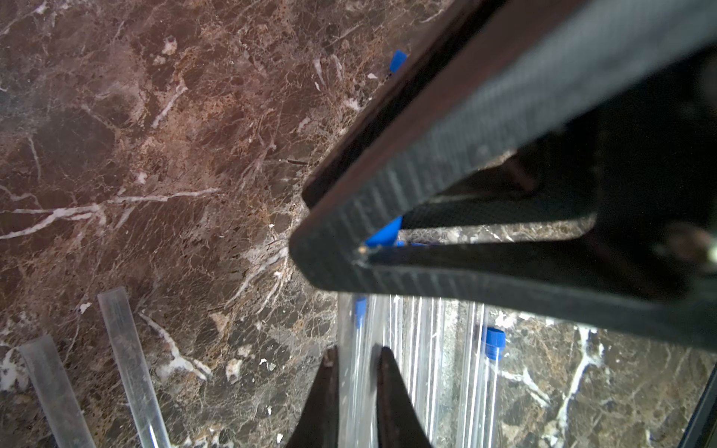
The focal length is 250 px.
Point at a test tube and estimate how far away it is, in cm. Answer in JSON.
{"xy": [130, 361], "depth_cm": 18.4}
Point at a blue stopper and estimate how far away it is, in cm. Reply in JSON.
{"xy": [494, 335], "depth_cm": 19.6}
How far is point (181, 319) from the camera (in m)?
0.195
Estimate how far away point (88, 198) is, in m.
0.201
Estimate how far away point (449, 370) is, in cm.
20.3
